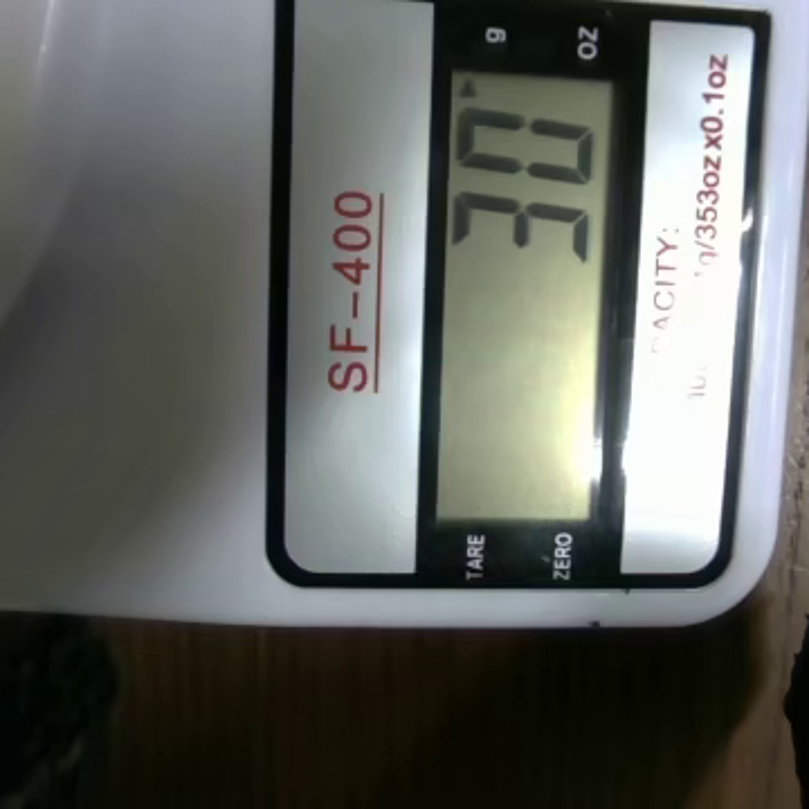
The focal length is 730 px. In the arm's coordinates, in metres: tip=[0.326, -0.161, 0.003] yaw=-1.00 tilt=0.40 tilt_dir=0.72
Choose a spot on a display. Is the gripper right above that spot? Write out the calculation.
Display: at (524, 293)
Where the gripper would land: (454, 632)
Offset right in the image ≈ 0.009 m
Offset up in the image ≈ 0.048 m
Image right, in the arm's axes = (cos(yaw), sin(yaw)) = (cos(-1.00), sin(-1.00)) = (0.540, -0.841)
Image up, in the arm's axes = (-sin(yaw), cos(yaw)) = (0.841, 0.540)
Move = offset right × image right + offset up × image up = 0.009 × (0.540, -0.841) + 0.048 × (0.841, 0.540) = (0.045, 0.018) m
New position = tip + move = (0.326, -0.161) + (0.045, 0.018) = (0.371, -0.143) m
Distance to move = √(0.045² + 0.018²) = 0.048 m
Lined up (within 0.02 m)? 0.048 ≥ 0.02, so no
